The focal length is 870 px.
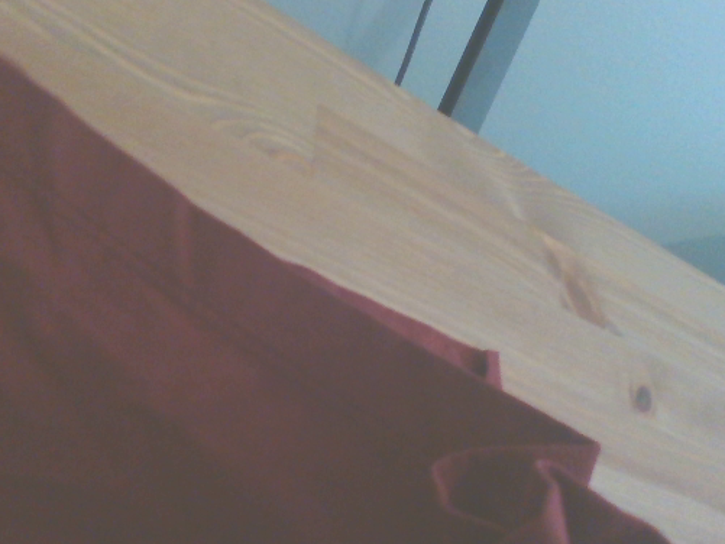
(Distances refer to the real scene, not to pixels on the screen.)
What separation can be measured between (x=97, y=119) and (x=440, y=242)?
0.567ft

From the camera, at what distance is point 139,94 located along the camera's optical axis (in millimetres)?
337

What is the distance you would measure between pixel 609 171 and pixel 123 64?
0.71m

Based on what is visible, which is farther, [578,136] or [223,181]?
[578,136]

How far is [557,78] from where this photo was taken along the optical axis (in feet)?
2.76

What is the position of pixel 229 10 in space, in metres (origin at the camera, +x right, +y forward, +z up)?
(-0.059, 0.392, 0.117)

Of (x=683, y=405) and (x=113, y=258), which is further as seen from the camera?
(x=683, y=405)

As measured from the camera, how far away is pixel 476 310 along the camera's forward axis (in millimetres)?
415

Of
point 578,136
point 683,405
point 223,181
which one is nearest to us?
point 223,181

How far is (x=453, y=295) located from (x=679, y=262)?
0.23 meters

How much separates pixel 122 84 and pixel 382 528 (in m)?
0.19

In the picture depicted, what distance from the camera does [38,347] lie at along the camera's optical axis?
0.25m

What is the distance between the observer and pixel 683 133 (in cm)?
90.9

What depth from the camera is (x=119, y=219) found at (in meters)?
0.29

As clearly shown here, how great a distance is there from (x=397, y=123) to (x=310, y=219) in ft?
0.31

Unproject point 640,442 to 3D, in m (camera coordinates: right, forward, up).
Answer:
(0.142, 0.454, -0.087)

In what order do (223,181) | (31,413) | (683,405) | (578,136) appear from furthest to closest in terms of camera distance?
(578,136) > (683,405) > (223,181) > (31,413)

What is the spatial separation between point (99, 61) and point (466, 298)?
0.19m

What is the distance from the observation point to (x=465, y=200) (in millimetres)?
448

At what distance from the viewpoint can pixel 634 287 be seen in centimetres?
51.8

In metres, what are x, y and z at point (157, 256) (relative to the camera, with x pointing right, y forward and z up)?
(-0.069, 0.294, 0.005)

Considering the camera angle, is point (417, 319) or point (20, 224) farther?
point (417, 319)

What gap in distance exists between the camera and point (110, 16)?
1.130 ft
